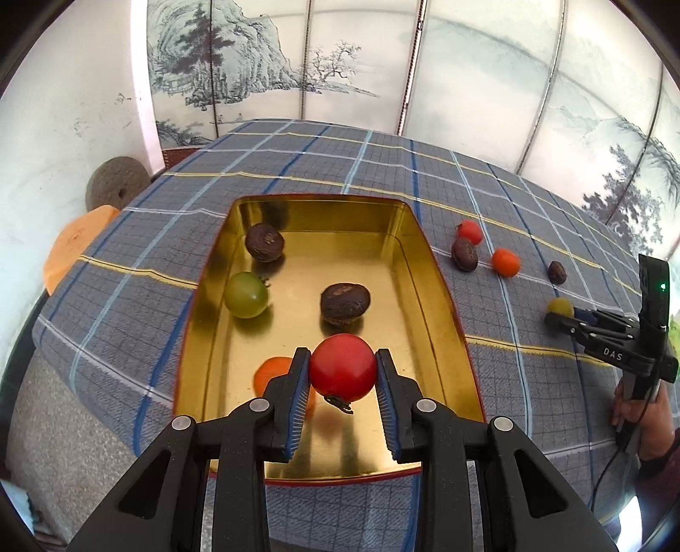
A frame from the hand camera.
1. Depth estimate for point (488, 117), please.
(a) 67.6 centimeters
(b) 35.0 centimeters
a
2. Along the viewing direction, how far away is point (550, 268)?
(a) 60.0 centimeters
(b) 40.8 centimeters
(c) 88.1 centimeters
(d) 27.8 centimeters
d
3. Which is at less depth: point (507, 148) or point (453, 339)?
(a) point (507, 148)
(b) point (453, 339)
b
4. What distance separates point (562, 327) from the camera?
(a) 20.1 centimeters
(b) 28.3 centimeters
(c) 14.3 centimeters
a
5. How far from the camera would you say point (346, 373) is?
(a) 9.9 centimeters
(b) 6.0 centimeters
a
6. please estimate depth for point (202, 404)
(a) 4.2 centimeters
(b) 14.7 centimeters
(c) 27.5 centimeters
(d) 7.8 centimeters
b
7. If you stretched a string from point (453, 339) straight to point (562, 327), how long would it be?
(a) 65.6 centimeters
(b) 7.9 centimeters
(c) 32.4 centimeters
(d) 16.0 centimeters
d
